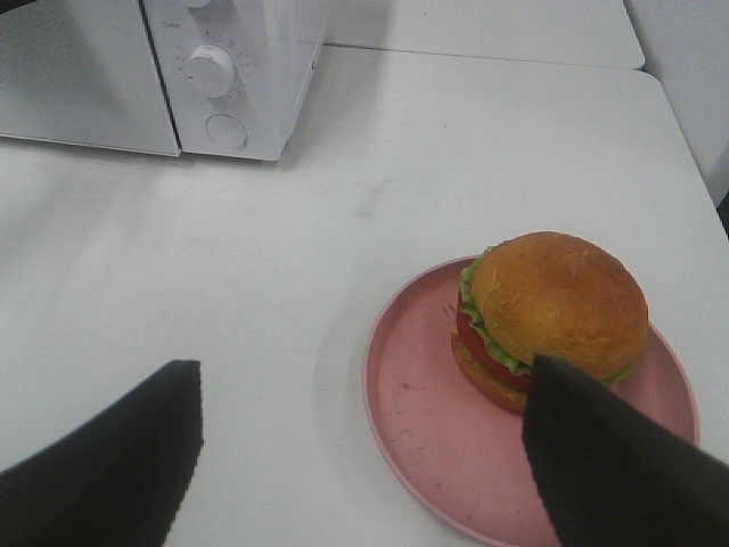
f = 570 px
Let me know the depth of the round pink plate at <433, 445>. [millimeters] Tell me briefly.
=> The round pink plate at <433, 445> appears at a camera distance of 367 millimeters.
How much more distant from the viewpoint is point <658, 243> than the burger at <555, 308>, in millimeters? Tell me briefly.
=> Compared with the burger at <555, 308>, point <658, 243> is farther from the lens by 171 millimeters.
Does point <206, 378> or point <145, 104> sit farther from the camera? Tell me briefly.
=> Of point <206, 378> and point <145, 104>, the one with the larger depth is point <145, 104>.
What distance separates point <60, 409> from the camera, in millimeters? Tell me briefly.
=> In this image, the depth of point <60, 409> is roughly 381 millimeters.
